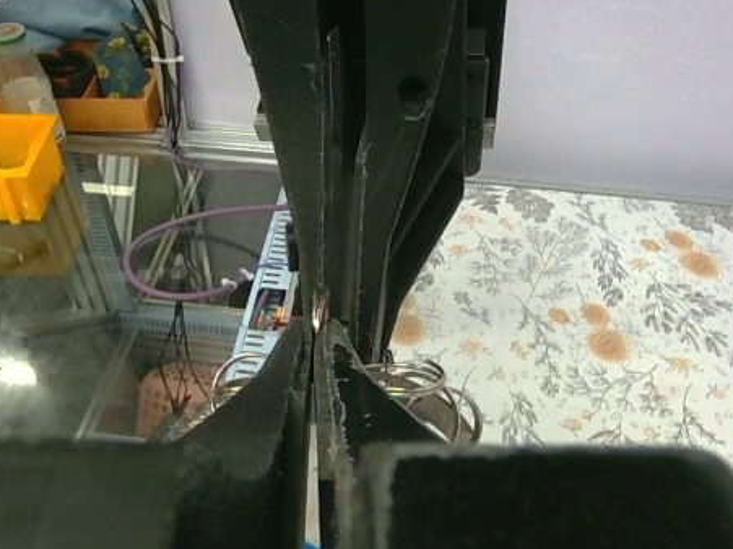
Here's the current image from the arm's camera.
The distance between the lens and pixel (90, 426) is 55 centimeters.
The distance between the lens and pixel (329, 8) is 14 centimeters.
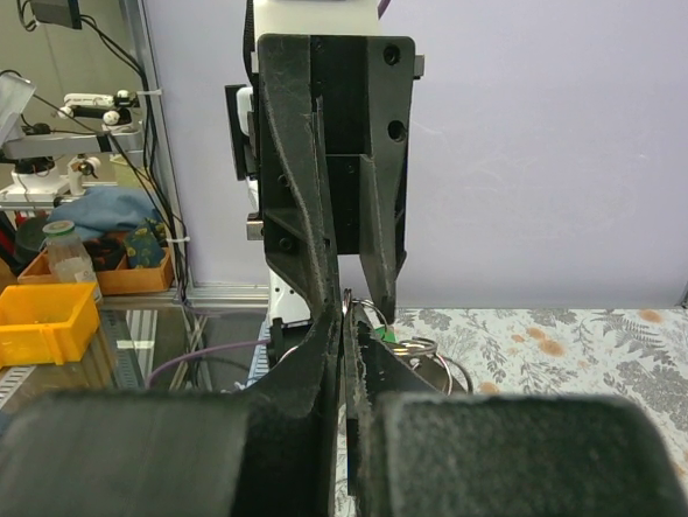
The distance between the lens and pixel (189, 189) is 81 centimeters.
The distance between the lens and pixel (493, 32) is 68 centimeters.
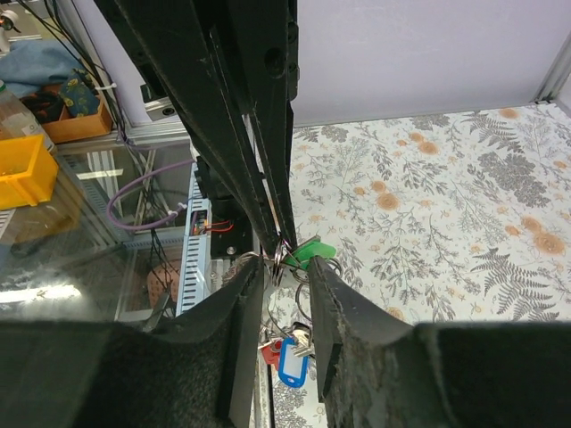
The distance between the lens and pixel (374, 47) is 73 centimeters.
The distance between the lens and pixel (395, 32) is 71 centimeters.
